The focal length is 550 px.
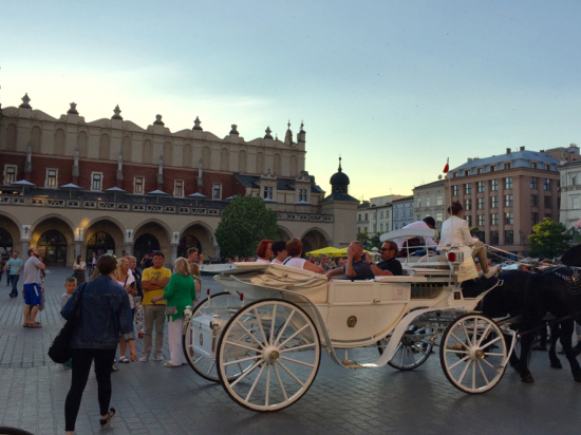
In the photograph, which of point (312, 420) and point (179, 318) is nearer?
point (312, 420)

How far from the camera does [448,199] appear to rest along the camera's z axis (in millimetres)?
8409

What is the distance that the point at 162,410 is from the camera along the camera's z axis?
5.80 metres

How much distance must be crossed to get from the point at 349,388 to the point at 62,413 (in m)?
3.29

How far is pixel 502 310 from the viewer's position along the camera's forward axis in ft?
27.2

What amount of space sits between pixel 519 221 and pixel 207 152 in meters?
40.0

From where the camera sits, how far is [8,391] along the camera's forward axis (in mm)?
6583

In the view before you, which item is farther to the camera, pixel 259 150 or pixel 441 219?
pixel 441 219

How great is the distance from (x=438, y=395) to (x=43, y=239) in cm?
4409

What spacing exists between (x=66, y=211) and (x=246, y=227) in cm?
1422

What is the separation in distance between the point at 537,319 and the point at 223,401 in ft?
14.3

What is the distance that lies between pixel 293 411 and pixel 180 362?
2.95 metres

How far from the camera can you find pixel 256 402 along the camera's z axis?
6.09 m

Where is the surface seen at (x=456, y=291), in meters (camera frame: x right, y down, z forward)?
(2.14, 0.96, 7.02)

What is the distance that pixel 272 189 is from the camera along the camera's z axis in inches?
2187

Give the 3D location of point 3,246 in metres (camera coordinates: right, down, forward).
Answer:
(-22.06, 2.23, 42.88)

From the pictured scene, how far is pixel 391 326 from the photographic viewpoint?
256 inches

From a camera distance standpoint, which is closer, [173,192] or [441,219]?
[173,192]

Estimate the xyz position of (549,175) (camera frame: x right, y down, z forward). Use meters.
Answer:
(33.91, -5.45, 70.77)

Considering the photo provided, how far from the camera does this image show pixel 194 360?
7.45m

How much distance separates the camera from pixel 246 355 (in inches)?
236

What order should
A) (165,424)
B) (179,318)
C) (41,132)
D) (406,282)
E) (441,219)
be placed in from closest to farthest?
(165,424), (406,282), (179,318), (41,132), (441,219)

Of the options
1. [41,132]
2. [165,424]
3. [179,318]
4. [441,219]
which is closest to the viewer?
[165,424]
